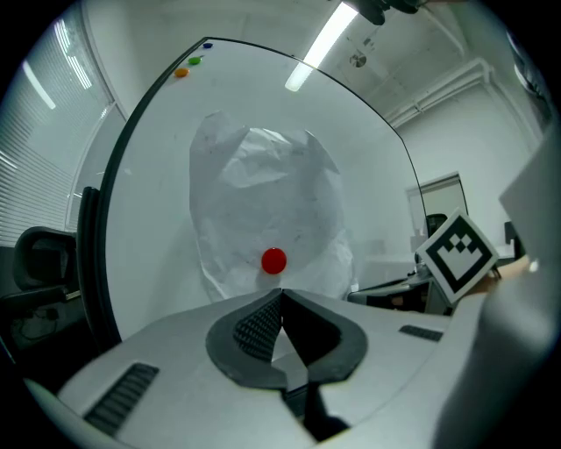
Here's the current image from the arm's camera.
<question>What is the distance between the camera and the point at (235, 186)?
1) 8.7 centimetres
2) 5.7 centimetres
3) 13.3 centimetres</question>
<answer>3</answer>
<question>How far off is the point at (209, 269) from whoever took this picture?
1) 11.9 centimetres
2) 7.0 centimetres</question>
<answer>1</answer>
<question>Compute the depth of the point at (234, 270) in camera coordinates.
1) 12.8 centimetres
2) 33.2 centimetres
3) 20.7 centimetres
4) 8.0 centimetres</question>
<answer>1</answer>
<question>Which one is less deep in the scene, the point at (244, 158) or the point at (356, 294)?
1) the point at (244, 158)
2) the point at (356, 294)</question>
<answer>1</answer>
<question>In this image, is the point at (256, 167) over 6 centimetres away from the camera?
1) Yes
2) No</question>
<answer>1</answer>
<question>If I'm looking through this camera, how far away is the point at (272, 253)?
1) 3.3 centimetres
2) 14.6 centimetres
3) 7.0 centimetres</question>
<answer>2</answer>
<question>How far is the point at (234, 270) away from the point at (272, 253)?
1) 7.2 centimetres
2) 2.8 centimetres
3) 4.5 centimetres</question>
<answer>3</answer>
